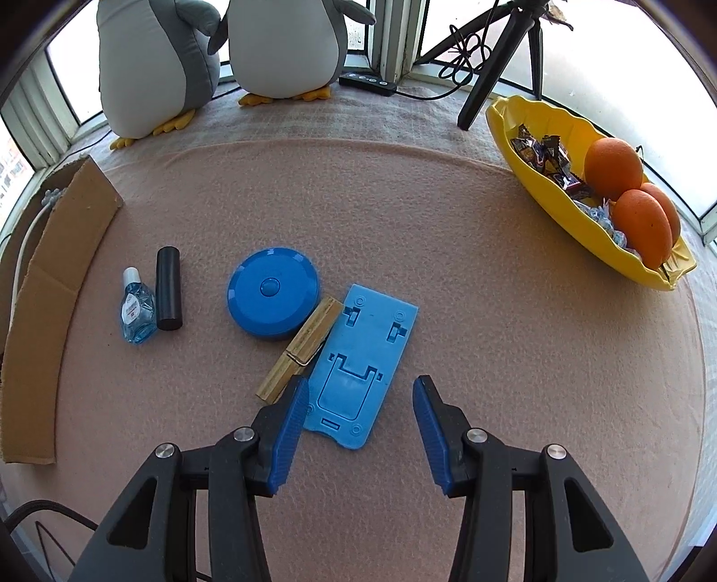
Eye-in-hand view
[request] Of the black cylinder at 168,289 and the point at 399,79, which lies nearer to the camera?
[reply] Should be the black cylinder at 168,289.
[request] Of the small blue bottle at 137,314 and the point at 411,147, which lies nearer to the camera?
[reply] Should be the small blue bottle at 137,314.
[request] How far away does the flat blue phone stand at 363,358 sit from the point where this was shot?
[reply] I'd estimate 13.0 cm.
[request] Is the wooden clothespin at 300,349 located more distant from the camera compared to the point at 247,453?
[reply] yes
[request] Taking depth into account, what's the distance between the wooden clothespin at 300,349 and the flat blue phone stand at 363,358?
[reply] About 3.0 cm, straight-line.
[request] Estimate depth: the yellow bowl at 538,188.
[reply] 13.8 cm, roughly.
